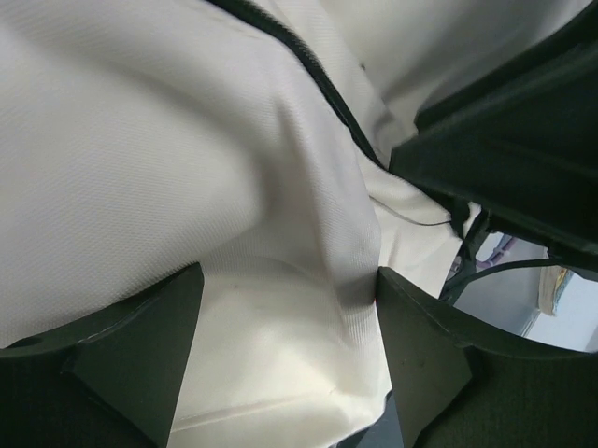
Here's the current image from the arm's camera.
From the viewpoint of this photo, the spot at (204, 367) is 16.2 centimetres away.
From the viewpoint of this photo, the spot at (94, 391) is 7.4 centimetres away.
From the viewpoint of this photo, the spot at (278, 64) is 11.3 centimetres away.
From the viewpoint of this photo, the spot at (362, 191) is 14.4 centimetres away.
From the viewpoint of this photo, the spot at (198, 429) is 17.5 centimetres away.
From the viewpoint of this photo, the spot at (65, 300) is 10.2 centimetres away.
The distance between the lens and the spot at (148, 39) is 9.2 centimetres.
